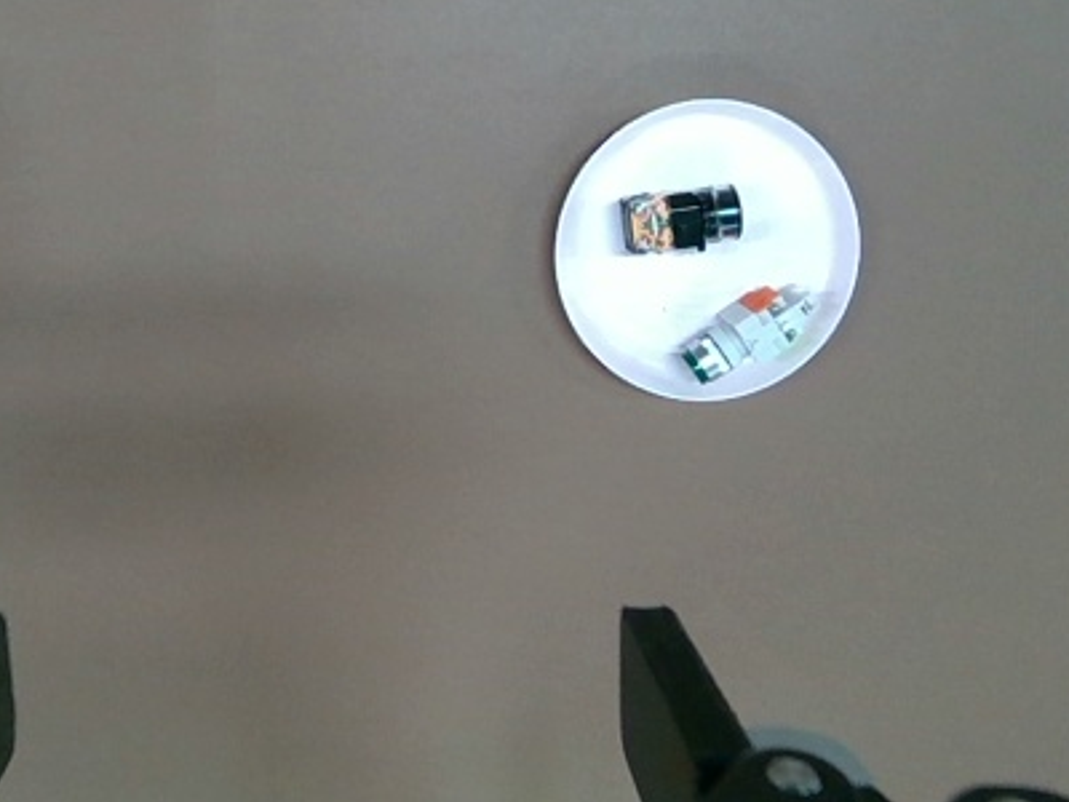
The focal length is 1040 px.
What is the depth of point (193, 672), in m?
0.685
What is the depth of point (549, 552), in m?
0.670
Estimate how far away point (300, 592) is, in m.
0.677
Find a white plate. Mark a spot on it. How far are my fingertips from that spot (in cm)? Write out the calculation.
Where the fingertips would meet: at (314, 629), depth ≈ 16.4 cm
White plate: at (634, 308), depth ≈ 64.6 cm
Ahead = object depth − fingertip depth = 64.6 − 16.4 = 48.2 cm
Right of the fingertips ≈ 16.8 cm
Down from the fingertips ≈ -2.5 cm
Distance = √(ahead² + right² + down²) = √(48.2² + 16.8² + (-2.5)²) = 51.1 cm
